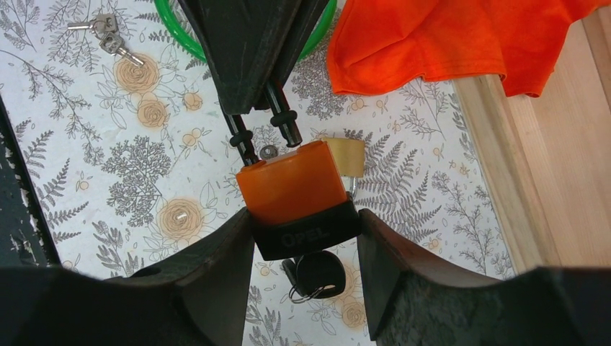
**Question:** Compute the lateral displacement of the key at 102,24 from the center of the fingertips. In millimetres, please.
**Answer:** 195 mm to the left or so.

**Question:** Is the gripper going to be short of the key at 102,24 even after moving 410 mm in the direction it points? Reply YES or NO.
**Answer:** NO

